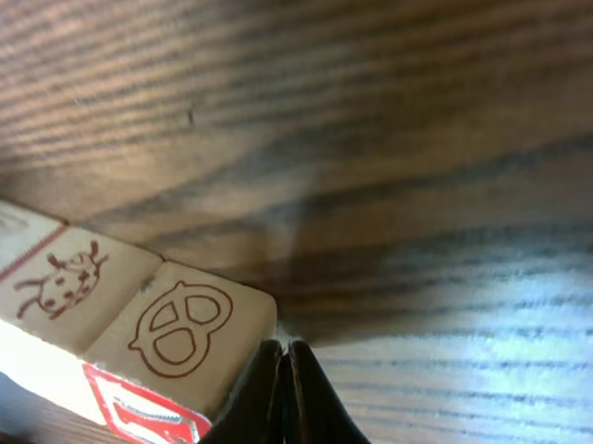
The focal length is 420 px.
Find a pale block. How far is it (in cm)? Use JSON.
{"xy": [176, 346], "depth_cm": 8.4}
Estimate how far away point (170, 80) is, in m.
0.073
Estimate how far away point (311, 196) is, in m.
0.075
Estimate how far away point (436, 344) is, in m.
0.084
